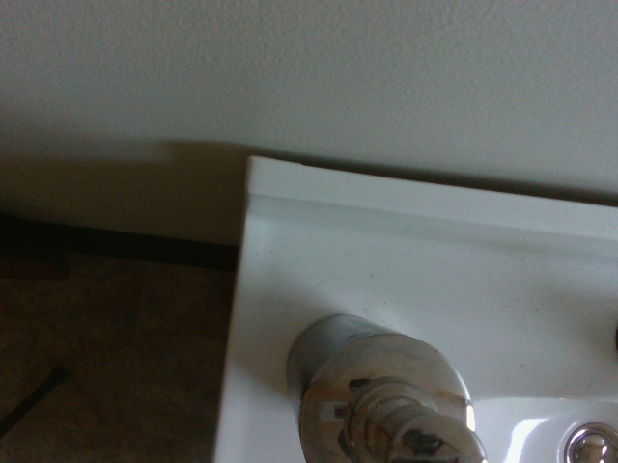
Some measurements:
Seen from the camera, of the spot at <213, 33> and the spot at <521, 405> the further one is the spot at <521, 405>.
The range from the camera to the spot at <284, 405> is 35.7cm.
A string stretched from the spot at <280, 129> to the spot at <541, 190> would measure 16.4cm.
